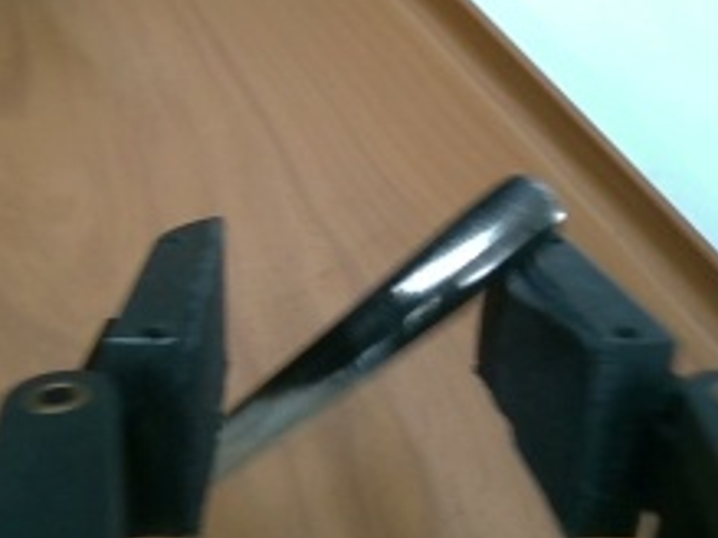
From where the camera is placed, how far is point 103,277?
6.85 inches

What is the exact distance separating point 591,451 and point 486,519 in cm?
8.8

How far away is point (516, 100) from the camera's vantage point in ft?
0.656

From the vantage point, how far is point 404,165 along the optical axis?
0.193m

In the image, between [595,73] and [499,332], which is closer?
[499,332]

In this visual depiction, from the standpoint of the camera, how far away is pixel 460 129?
19.8 cm

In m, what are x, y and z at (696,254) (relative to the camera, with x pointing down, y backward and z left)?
(-0.004, -0.179, -0.081)

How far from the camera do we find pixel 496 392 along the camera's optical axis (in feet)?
0.324

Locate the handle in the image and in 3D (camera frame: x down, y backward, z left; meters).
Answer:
[454, 270], at (0.000, -0.095, -0.012)

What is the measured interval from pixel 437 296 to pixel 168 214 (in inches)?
4.22

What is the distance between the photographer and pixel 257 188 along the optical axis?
0.614ft

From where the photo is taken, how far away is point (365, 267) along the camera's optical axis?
0.180 meters

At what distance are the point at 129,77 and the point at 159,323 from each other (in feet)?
0.477

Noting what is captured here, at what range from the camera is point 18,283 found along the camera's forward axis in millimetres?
171

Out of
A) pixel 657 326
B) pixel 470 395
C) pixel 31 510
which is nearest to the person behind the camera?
pixel 31 510

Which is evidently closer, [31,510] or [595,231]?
[31,510]

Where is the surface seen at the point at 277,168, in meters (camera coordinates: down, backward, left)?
(-0.027, -0.190, 0.022)

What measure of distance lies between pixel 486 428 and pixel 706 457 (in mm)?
103
